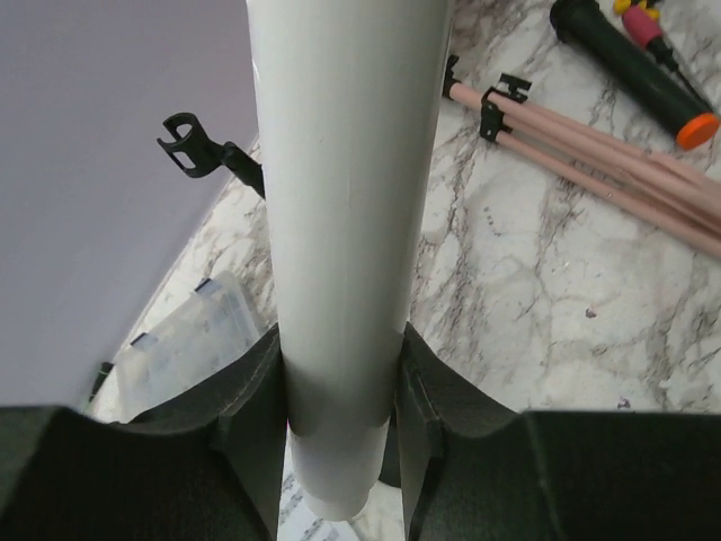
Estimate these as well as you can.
Prompt: how far away is pixel column 174, row 306 from the camera in this shot
Response: Approximately 64.4 cm.

Prompt: does the pink legs near column 608, row 158 sit further than 70 cm away from the lens
Response: No

Prompt: How far into the scene is the white microphone near column 344, row 225, counting from the camera?
Response: 8.1 cm from the camera.

Prompt: Quick sanity check: pixel column 554, row 374 more than 20 cm out from the camera?
Response: Yes

Prompt: Find the distance between pixel column 593, row 401 and the camera.
Response: Its depth is about 35.3 cm.

Prompt: Range to pixel column 70, row 120?
Response: Around 54.2 cm.

Prompt: Which of the black microphone near column 631, row 58 and pixel column 443, row 500 is at the greater distance from the camera?
Response: The black microphone near column 631, row 58 is further.

